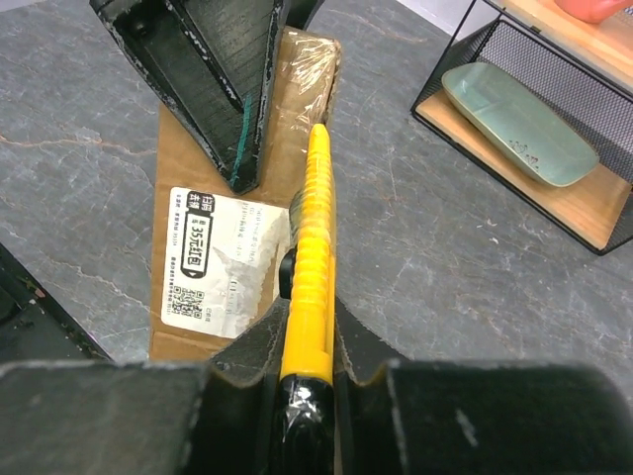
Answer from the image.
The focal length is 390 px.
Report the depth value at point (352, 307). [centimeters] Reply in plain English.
Seen from the camera, point (352, 307) lies at a depth of 35.3 centimetres.

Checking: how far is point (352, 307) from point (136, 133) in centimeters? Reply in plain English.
From point (352, 307) to point (136, 133) it is 28.3 centimetres.

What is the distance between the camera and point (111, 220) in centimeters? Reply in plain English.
From where the picture was taken, point (111, 220) is about 34.3 centimetres away.

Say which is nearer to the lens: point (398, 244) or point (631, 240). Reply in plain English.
Of point (631, 240) and point (398, 244), the one nearer the lens is point (398, 244).

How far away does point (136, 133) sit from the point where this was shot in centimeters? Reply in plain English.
Point (136, 133) is at a depth of 40.0 centimetres.

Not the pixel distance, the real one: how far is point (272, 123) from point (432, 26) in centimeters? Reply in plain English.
The distance from point (272, 123) to point (432, 26) is 64.1 centimetres.

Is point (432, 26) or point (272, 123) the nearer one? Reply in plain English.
Of point (432, 26) and point (272, 123), the one in front from the camera's view is point (272, 123).

